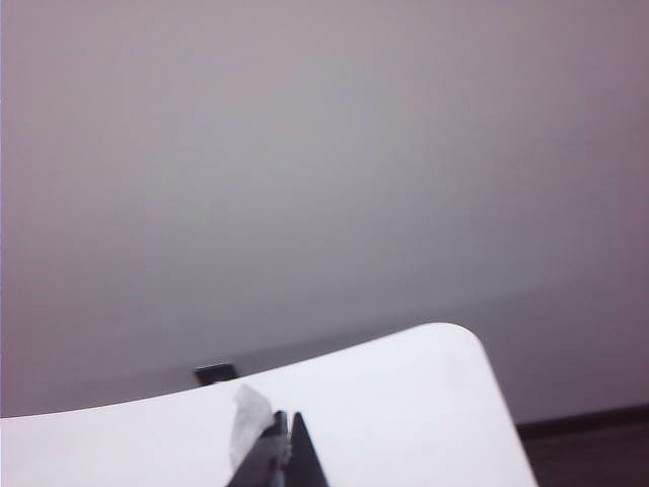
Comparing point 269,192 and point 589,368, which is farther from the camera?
point 589,368

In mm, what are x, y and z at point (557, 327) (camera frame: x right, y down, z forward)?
(478, 179, 976)

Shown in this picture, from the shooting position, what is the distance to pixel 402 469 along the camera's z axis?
1.339 feet

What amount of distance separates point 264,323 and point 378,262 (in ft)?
0.90

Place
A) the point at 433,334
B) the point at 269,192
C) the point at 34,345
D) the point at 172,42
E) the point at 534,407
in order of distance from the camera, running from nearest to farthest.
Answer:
the point at 433,334
the point at 172,42
the point at 269,192
the point at 34,345
the point at 534,407

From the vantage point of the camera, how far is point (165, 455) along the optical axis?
496 millimetres

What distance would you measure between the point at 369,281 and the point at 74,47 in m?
0.62

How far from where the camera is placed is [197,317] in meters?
0.94

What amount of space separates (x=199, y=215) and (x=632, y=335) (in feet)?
3.07

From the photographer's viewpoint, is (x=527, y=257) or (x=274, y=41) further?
(x=527, y=257)

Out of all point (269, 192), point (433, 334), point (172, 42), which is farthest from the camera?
point (269, 192)

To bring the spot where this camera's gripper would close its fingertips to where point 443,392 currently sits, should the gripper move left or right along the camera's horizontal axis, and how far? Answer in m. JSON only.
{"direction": "right", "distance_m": 0.123}

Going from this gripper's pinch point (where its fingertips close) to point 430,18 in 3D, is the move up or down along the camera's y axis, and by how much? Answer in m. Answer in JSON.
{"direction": "up", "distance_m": 0.349}

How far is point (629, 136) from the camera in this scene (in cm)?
74.7

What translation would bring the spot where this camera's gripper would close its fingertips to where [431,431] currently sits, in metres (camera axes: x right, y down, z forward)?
(0.103, 0.140, 0.337)

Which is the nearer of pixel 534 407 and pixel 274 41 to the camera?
pixel 274 41

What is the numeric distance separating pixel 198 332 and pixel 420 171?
557 millimetres

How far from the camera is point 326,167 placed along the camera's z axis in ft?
2.53

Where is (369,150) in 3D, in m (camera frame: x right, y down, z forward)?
(0.064, -0.150, 0.755)

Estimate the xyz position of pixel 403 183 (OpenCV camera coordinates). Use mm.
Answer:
(124, -101, 786)

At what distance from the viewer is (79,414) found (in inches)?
23.17

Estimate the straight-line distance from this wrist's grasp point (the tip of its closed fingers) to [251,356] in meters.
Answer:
0.94

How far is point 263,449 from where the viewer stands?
83mm

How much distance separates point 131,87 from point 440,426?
0.63m

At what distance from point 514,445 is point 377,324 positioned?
1.829 ft

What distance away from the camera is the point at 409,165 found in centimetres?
77.0

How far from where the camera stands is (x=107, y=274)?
88.9 cm
